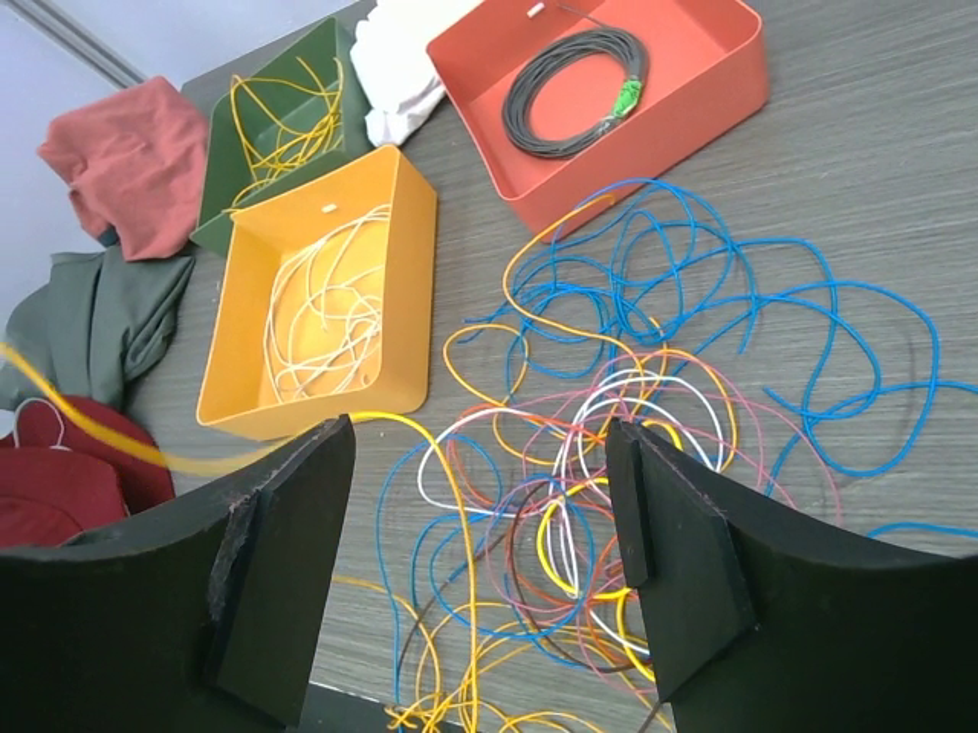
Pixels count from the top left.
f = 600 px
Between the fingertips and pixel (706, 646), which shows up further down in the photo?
pixel (706, 646)

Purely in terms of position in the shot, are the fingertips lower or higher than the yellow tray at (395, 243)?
lower

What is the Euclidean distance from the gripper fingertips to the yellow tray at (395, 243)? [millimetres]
~310 mm

